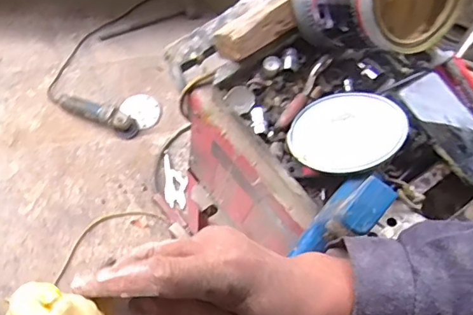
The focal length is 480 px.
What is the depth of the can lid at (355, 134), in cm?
65.2
